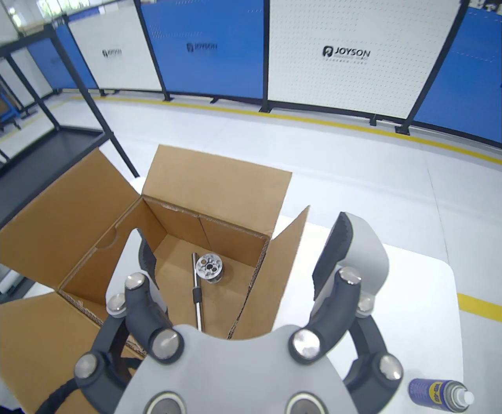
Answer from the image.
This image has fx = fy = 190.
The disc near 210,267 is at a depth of 43.7 centimetres.
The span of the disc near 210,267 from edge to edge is 6.4 centimetres.
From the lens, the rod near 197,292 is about 41.6 centimetres away.
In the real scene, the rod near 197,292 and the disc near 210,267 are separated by 5.5 centimetres, point to point.
